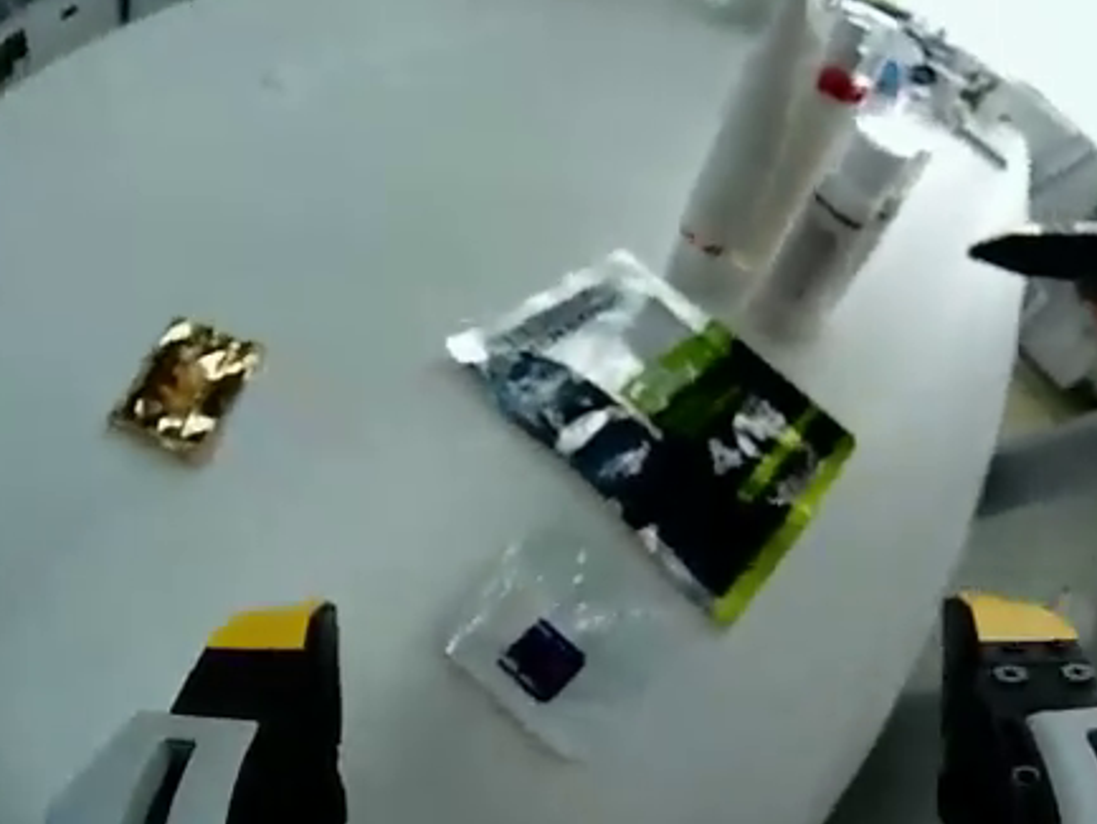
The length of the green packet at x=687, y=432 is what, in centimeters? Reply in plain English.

The longest side of the green packet at x=687, y=432 is approximately 15.9cm.

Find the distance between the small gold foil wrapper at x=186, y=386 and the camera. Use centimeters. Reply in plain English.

The range from the camera to the small gold foil wrapper at x=186, y=386 is 17.2cm.

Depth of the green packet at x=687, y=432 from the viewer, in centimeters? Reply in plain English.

From the lens, the green packet at x=687, y=432 is about 22.1cm away.

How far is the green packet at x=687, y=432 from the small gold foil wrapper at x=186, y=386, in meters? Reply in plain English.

The straight-line distance between the green packet at x=687, y=432 and the small gold foil wrapper at x=186, y=386 is 0.218m.

